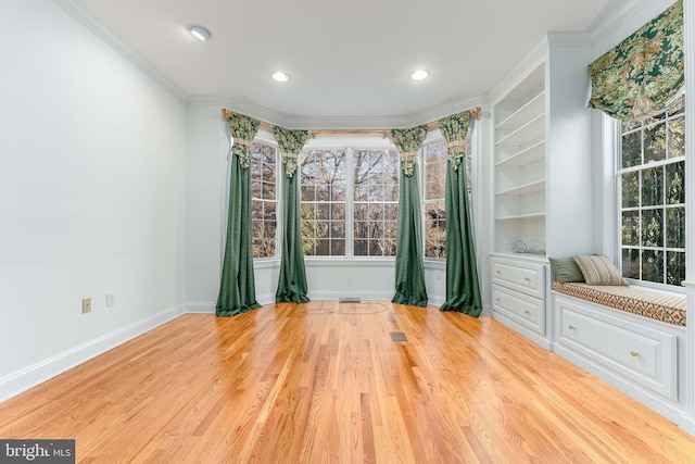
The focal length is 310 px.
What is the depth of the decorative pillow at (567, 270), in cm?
248.4
